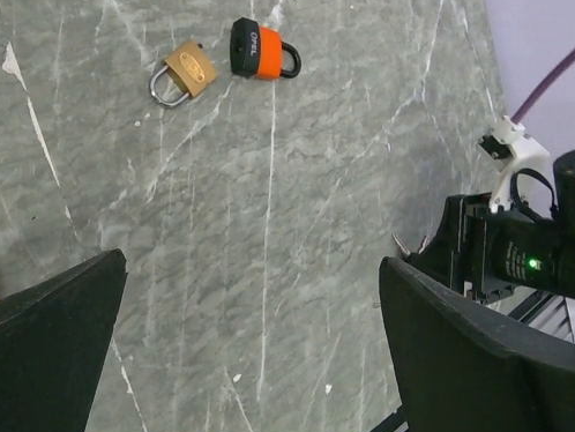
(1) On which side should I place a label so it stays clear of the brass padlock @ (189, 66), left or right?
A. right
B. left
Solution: A
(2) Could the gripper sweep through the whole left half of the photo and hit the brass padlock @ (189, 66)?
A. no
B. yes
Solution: B
